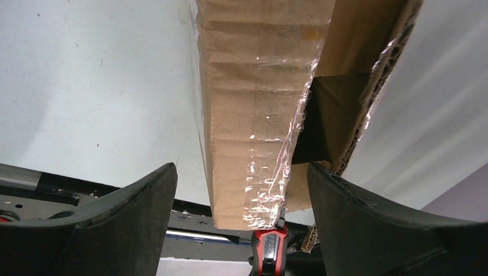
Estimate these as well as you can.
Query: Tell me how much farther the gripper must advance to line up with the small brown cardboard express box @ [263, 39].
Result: Approx. 11 millimeters.
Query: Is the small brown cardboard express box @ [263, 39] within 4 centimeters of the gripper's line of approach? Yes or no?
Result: No
